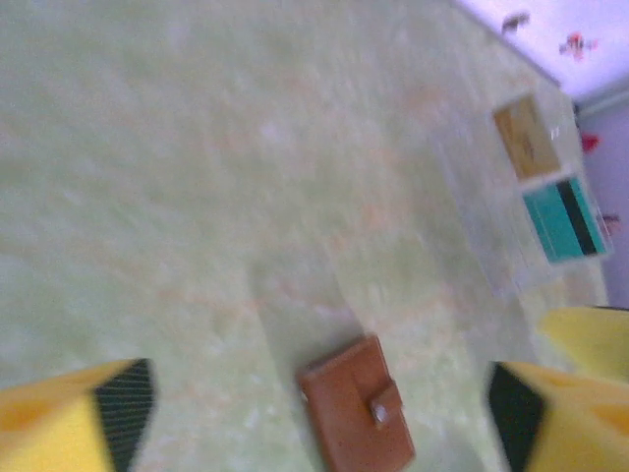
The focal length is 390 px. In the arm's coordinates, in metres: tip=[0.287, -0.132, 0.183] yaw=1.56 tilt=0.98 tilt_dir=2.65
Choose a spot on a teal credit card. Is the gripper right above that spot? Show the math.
Teal credit card: pixel (562, 219)
Spot straight below the gripper: (155, 356)
Gap right in the picture ≈ 0.381 m
Gap up in the picture ≈ 0.150 m
Picture right, in the arm's axes = (cos(yaw), sin(yaw)) = (cos(1.56), sin(1.56)) = (0.011, 1.000)
Picture up, in the arm's axes = (-sin(yaw), cos(yaw)) = (-1.000, 0.011)
Move = gap right × picture right + gap up × picture up = 0.381 × (0.011, 1.000) + 0.150 × (-1.000, 0.011) = (-0.146, 0.383) m
New position = tip + move = (0.287, -0.132) + (-0.146, 0.383) = (0.141, 0.251) m
Distance to move = √((-0.146)² + 0.383²) = 0.410 m
Lined up (within 0.02 m)? 0.410 ≥ 0.02, so no
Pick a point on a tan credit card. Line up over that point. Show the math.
Tan credit card: pixel (528, 143)
Spot straight below the gripper: (155, 356)
Gap right in the picture ≈ 0.337 m
Gap up in the picture ≈ 0.229 m
Picture right, in the arm's axes = (cos(yaw), sin(yaw)) = (cos(1.56), sin(1.56)) = (0.011, 1.000)
Picture up, in the arm's axes = (-sin(yaw), cos(yaw)) = (-1.000, 0.011)
Move = gap right × picture right + gap up × picture up = 0.337 × (0.011, 1.000) + 0.229 × (-1.000, 0.011) = (-0.225, 0.340) m
New position = tip + move = (0.287, -0.132) + (-0.225, 0.340) = (0.062, 0.208) m
Distance to move = √((-0.225)² + 0.340²) = 0.408 m
Lined up before moving (within 0.02 m)? 0.408 ≥ 0.02, so no
